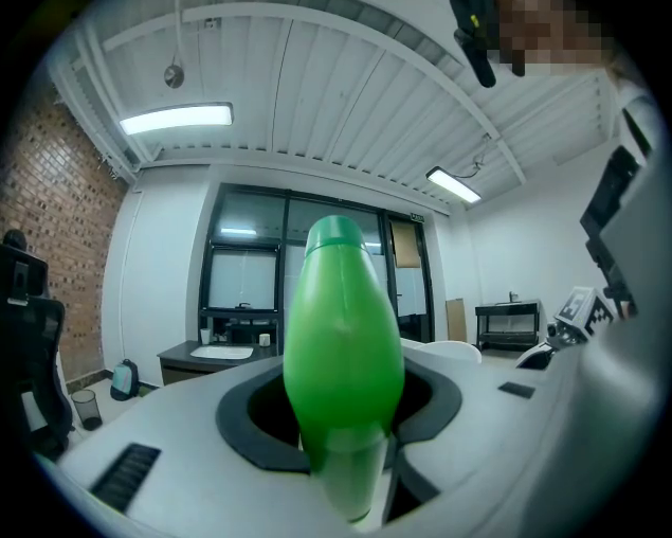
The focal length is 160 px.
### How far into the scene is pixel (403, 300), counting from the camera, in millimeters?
2414 millimeters.

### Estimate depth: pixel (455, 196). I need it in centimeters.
241.1 centimeters.

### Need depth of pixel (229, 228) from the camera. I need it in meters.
1.736 meters.

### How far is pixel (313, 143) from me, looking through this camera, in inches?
61.4 inches.

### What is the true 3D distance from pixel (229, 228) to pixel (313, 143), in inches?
56.6 inches.

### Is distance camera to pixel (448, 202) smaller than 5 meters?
Yep.

